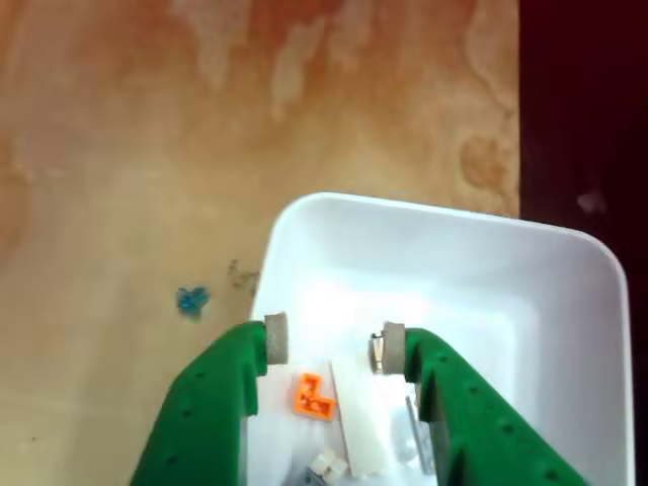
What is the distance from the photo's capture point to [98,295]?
280 millimetres

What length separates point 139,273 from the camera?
286mm
